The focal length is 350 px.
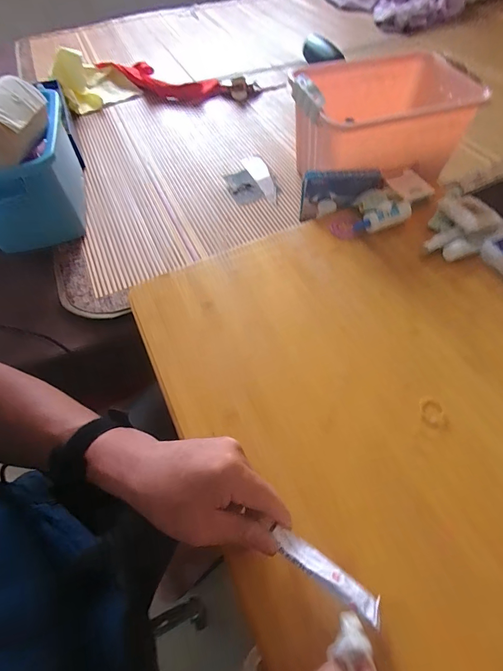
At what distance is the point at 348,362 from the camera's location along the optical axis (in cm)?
43.8

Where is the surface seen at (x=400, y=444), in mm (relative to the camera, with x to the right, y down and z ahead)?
(165, 120, 375)

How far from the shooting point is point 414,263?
0.522m

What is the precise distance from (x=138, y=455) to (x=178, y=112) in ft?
3.272

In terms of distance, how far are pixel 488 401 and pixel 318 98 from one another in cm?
50.4

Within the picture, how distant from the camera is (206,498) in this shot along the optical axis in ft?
0.878

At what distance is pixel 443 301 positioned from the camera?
1.565 feet

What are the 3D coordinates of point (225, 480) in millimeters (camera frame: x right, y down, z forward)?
(-20, 113, 268)

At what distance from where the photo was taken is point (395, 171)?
2.039 feet

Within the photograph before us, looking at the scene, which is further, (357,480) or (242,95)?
(242,95)

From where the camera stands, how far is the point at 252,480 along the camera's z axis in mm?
279

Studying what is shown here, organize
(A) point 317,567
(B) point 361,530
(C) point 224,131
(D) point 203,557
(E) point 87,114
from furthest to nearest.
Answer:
1. (E) point 87,114
2. (C) point 224,131
3. (D) point 203,557
4. (B) point 361,530
5. (A) point 317,567

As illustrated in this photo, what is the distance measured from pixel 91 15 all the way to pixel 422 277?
1612 millimetres

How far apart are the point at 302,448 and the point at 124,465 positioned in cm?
18.5

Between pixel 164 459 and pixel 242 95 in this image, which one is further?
pixel 242 95

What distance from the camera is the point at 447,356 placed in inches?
16.83

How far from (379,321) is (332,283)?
0.089 meters

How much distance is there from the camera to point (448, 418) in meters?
0.385

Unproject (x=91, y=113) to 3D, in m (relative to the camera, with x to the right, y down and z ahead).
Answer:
(-0.438, -0.608, 0.972)

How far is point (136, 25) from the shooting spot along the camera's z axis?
1.491 m

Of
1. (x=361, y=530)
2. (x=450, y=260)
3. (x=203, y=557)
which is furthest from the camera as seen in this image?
(x=203, y=557)

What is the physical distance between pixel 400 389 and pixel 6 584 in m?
0.400

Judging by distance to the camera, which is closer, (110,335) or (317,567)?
(317,567)
